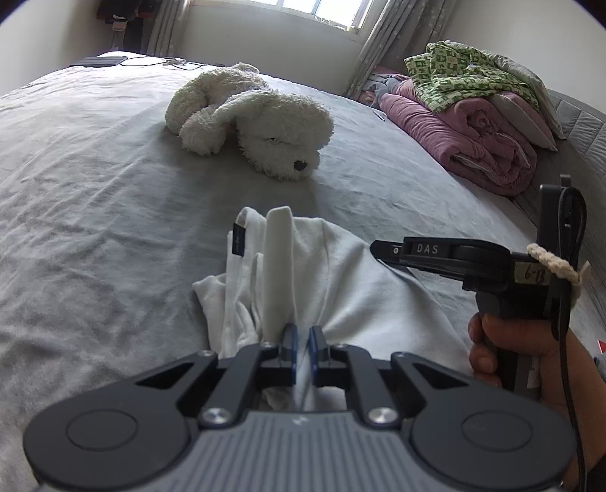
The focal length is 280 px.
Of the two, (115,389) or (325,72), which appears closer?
(115,389)

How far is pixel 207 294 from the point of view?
0.599 ft

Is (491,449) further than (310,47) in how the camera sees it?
No

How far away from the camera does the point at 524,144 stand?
773 mm

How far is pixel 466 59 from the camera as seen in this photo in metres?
0.776

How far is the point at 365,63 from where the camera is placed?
176.1 centimetres

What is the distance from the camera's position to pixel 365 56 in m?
1.731

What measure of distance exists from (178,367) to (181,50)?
2574 mm

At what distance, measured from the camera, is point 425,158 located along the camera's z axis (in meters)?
0.795

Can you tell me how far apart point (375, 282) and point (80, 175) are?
12.71 inches

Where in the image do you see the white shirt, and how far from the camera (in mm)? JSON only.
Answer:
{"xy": [340, 281], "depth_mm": 191}

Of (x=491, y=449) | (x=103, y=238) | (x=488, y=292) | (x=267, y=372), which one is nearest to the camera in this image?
(x=491, y=449)

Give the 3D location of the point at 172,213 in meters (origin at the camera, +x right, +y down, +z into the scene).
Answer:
(-0.119, -0.049, 0.243)

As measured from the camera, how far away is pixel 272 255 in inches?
6.32

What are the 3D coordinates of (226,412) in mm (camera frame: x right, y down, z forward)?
(-18, 36, 61)

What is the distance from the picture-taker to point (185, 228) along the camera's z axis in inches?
9.28

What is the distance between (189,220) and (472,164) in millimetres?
948

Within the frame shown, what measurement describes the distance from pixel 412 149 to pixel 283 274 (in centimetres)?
84.6

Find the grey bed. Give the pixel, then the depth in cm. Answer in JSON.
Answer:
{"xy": [95, 212], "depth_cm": 20.7}
